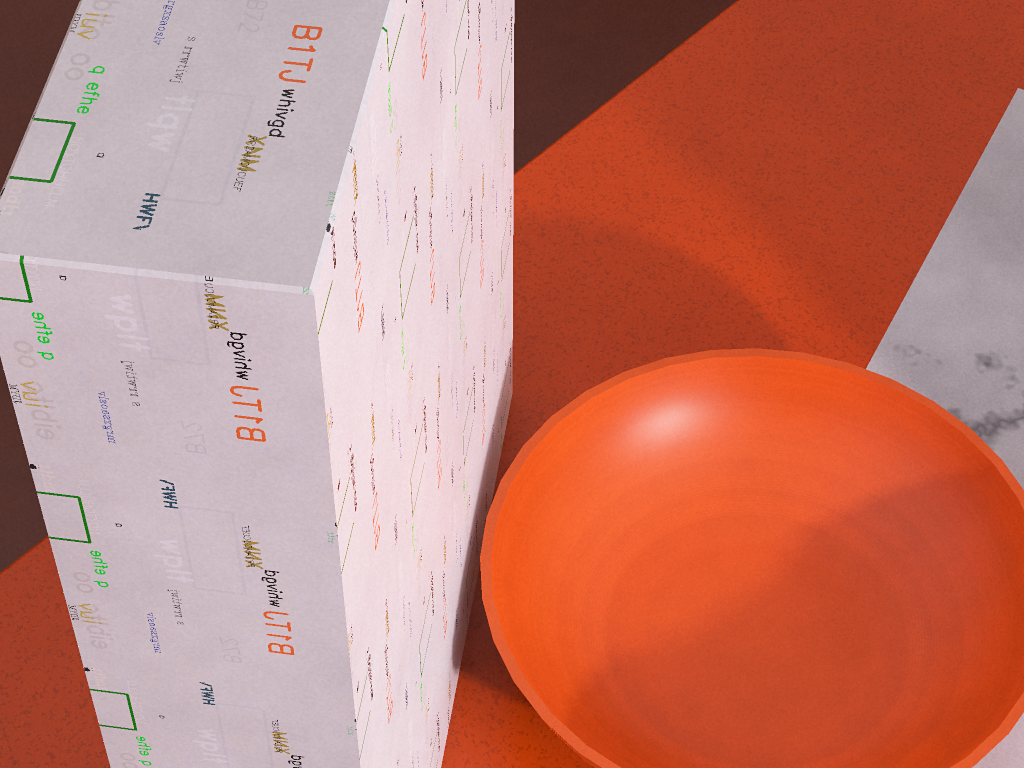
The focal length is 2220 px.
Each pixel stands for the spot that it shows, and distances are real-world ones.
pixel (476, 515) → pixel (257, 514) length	24.2 cm.
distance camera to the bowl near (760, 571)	65.0 cm.
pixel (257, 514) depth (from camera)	39.0 cm.
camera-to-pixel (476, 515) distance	63.0 cm.
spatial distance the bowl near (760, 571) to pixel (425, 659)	14.1 cm.
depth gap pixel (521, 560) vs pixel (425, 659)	8.2 cm.
